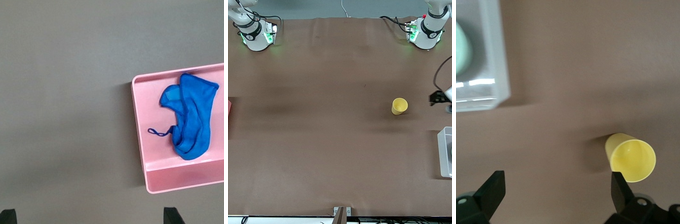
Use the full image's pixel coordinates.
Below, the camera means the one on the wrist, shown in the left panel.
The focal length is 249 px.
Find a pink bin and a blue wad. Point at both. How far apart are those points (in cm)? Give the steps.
Pink bin: pixel (208, 179), depth ≈ 53.0 cm
Blue wad: pixel (192, 118), depth ≈ 55.9 cm
Gap across the image ≈ 13.4 cm
Depth gap = 55.9 − 53.0 = 2.9 cm
Total distance = √(gap across the image² + depth gap²) = √(13.4² + 2.9²) = 13.7 cm
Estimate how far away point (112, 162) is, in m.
0.597
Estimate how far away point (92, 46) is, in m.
0.555
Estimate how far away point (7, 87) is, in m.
0.564
